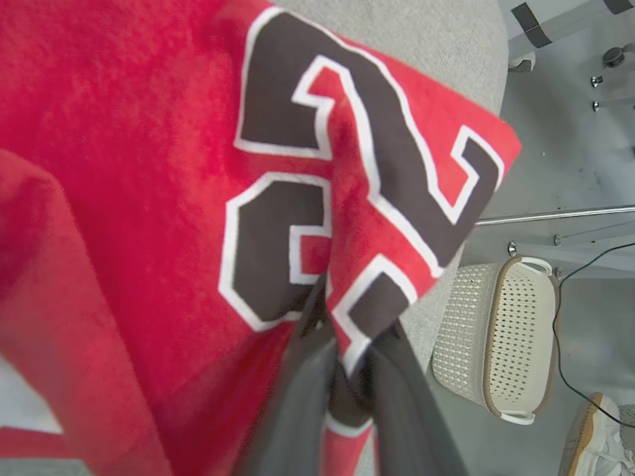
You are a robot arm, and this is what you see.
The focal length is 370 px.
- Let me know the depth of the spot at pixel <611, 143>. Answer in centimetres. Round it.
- 181 centimetres
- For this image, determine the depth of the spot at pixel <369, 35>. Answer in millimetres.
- 219 millimetres
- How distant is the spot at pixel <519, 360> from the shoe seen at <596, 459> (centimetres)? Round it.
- 26 centimetres
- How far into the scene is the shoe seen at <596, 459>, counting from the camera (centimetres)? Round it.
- 72 centimetres
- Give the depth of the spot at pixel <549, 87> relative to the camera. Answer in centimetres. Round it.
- 153 centimetres
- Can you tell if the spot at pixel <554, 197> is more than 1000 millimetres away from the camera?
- yes
